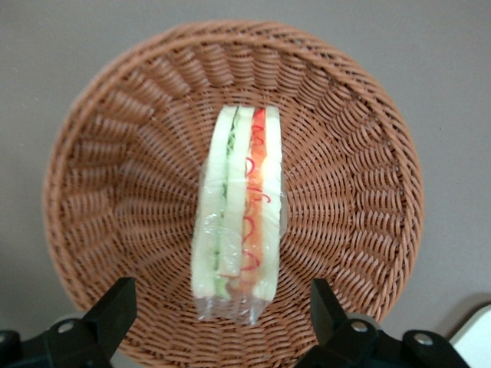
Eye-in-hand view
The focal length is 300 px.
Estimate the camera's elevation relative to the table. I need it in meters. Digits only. 0.277
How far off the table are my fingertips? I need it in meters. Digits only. 0.124
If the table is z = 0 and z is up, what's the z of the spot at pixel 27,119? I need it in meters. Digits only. 0.000
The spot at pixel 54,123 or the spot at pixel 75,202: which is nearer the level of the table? spot at pixel 54,123
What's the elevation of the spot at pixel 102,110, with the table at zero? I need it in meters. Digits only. 0.049
